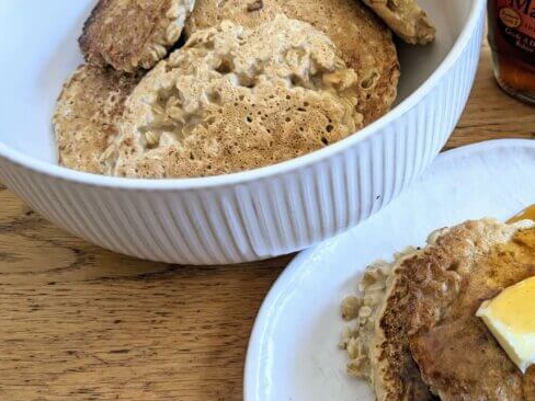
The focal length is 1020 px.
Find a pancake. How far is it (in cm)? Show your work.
Location: (237, 103)
Endpoints: (103, 156), (353, 70)
Size in pixels = √((353 − 103)² + (156 − 70)²) = 264 px
Physical size ≈ 11.2 cm
Depth = focal length × physical size ÷ size in pixels = 1020 × 11.2 ÷ 264 = 43.3 cm
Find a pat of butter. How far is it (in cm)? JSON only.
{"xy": [528, 319], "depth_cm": 40.0}
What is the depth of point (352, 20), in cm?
46.6
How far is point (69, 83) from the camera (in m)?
0.48
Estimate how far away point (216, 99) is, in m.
0.43
